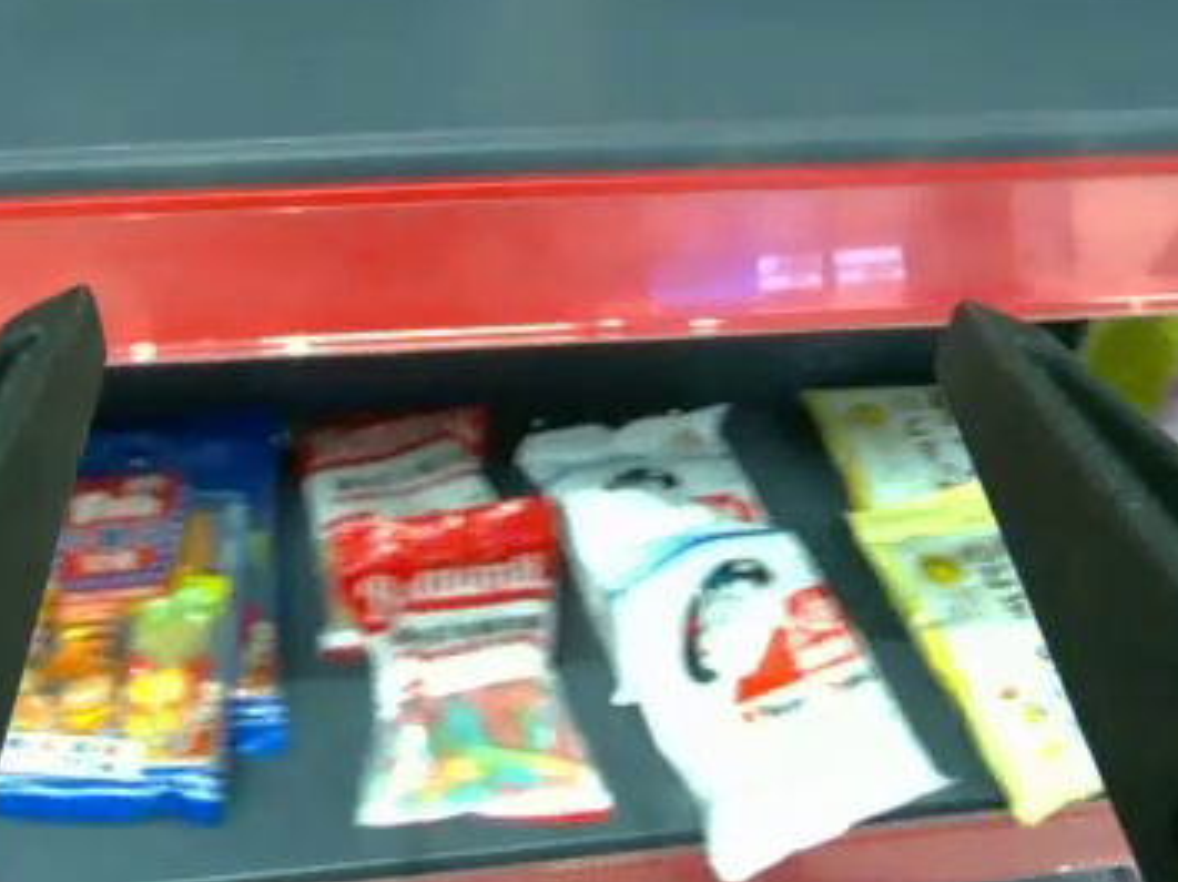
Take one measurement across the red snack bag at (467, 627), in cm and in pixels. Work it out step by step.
Physical size ≈ 16.2 cm
Endpoints: (458, 515), (484, 813)
Size in pixels = √((484 - 458)² + (813 - 515)²) = 299 px
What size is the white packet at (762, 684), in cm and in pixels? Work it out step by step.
Physical size ≈ 15.9 cm
Endpoints: (692, 534), (834, 835)
Size in pixels = √((834 - 692)² + (835 - 534)²) = 333 px
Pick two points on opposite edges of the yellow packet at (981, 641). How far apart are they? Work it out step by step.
Physical size ≈ 18.2 cm
Endpoints: (913, 504), (1064, 805)
Size in pixels = √((1064 - 913)² + (805 - 504)²) = 337 px
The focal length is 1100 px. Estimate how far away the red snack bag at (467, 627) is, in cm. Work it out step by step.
Depth = focal length · physical size / size in pixels = 1100 · 16.2 / 299 = 59.6 cm
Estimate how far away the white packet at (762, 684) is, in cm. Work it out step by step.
Depth = focal length · physical size / size in pixels = 1100 · 15.9 / 333 = 52.5 cm
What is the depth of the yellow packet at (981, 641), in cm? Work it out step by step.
Depth = focal length · physical size / size in pixels = 1100 · 18.2 / 337 = 59.4 cm
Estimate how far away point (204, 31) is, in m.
0.29
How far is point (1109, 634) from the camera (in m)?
0.10
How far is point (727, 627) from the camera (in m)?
0.57
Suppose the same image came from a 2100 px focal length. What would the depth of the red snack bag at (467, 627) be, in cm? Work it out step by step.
Depth = focal length · physical size / size in pixels = 2100 · 16.2 / 299 = 113.8 cm
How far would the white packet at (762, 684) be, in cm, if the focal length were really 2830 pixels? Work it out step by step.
Depth = focal length · physical size / size in pixels = 2830 · 15.9 / 333 = 135.1 cm
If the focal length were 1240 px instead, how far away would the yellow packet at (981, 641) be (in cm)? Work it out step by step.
Depth = focal length · physical size / size in pixels = 1240 · 18.2 / 337 = 67.0 cm
